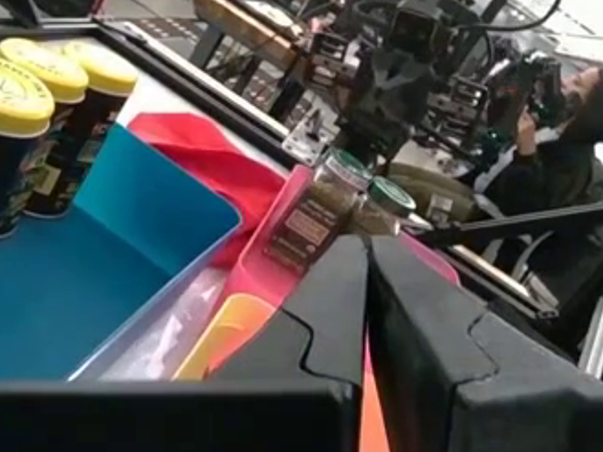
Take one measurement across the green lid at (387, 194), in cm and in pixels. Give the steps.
Physical size ≈ 4.2 cm
Endpoints: (370, 185), (414, 209)
Size in the image = √((414 - 370)² + (209 - 185)²) = 50 px
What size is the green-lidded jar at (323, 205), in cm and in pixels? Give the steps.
Physical size ≈ 11.2 cm
Endpoints: (284, 264), (355, 160)
Size in the image = √((355 - 284)² + (264 - 160)²) = 126 px
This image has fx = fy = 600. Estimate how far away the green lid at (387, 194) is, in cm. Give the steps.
Distance from the camera = focal length × physical size / size in the image = 600 × 4.2 / 50 = 50.4 cm
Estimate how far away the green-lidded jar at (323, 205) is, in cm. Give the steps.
Distance from the camera = focal length × physical size / size in the image = 600 × 11.2 / 126 = 53.3 cm
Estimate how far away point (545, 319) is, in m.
0.782
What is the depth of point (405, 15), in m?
0.586
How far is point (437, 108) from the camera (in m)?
0.593
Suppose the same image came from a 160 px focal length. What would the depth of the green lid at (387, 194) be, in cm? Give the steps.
Distance from the camera = focal length × physical size / size in the image = 160 × 4.2 / 50 = 13.4 cm
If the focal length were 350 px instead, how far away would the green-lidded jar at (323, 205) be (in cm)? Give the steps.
Distance from the camera = focal length × physical size / size in the image = 350 × 11.2 / 126 = 31.1 cm
